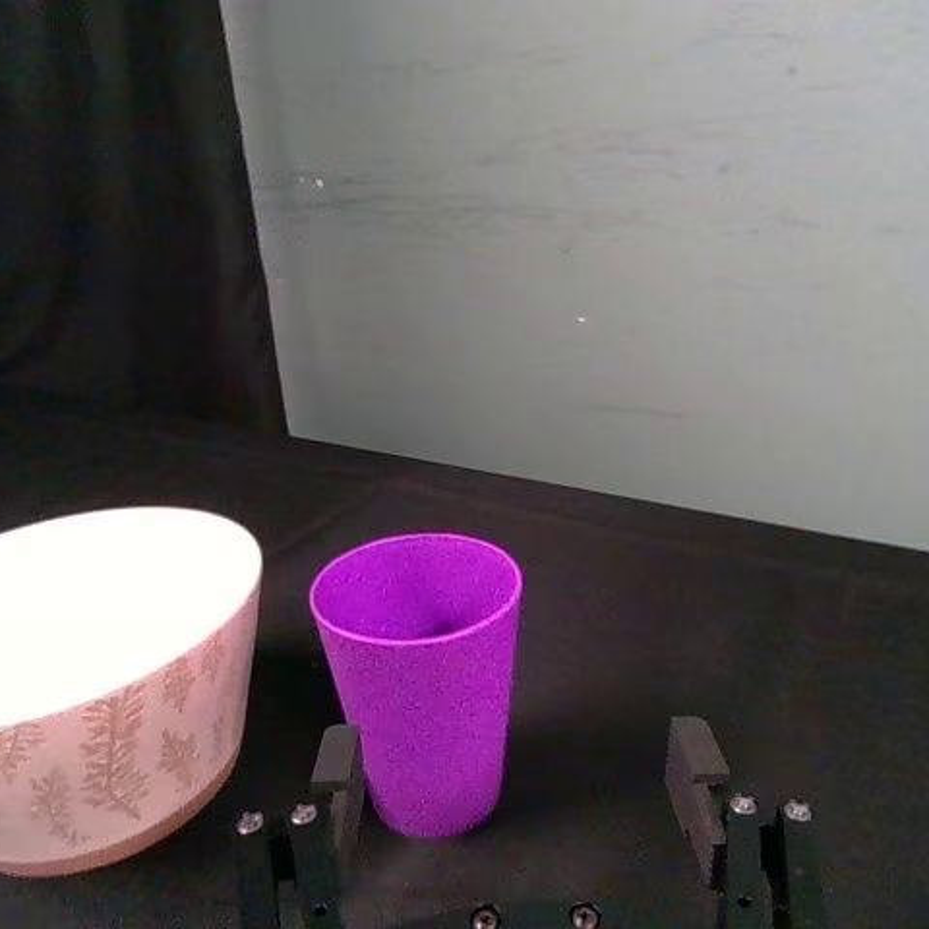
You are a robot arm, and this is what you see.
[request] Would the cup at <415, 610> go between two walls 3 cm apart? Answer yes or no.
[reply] no
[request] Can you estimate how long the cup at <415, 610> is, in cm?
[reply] Maybe 9.6 cm.
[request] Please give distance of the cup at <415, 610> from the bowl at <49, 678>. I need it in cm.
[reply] 15.3 cm
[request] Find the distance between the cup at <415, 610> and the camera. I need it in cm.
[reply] 26.3 cm from the camera.
